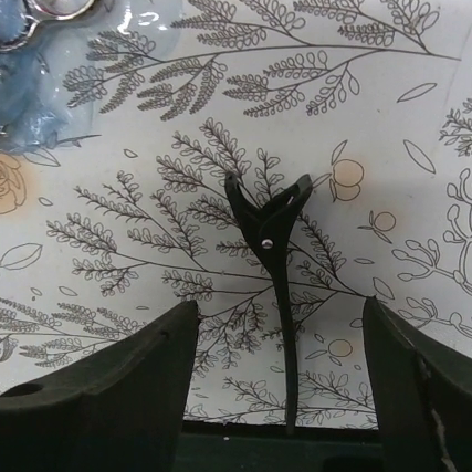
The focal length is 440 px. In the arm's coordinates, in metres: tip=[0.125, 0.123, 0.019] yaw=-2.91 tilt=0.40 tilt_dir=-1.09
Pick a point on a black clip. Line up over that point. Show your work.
Black clip: at (268, 223)
Where the gripper would land: (281, 305)
Error right in the picture ≈ -0.003 m
Error up in the picture ≈ 0.035 m
Picture right, in the arm's axes = (cos(yaw), sin(yaw)) = (cos(-2.91), sin(-2.91)) = (-0.973, -0.230)
Picture up, in the arm's axes = (-sin(yaw), cos(yaw)) = (0.230, -0.973)
Move = error right * picture right + error up * picture up = -0.003 * (-0.973, -0.230) + 0.035 * (0.230, -0.973) = (0.011, -0.033) m
Target = tip + move = (0.125, 0.123) + (0.011, -0.033) = (0.136, 0.090) m
Distance to move = sqrt(0.011^2 + (-0.033)^2) = 0.035 m
Lined up to begin with (within 0.02 m)? 0.035 >= 0.02, so no
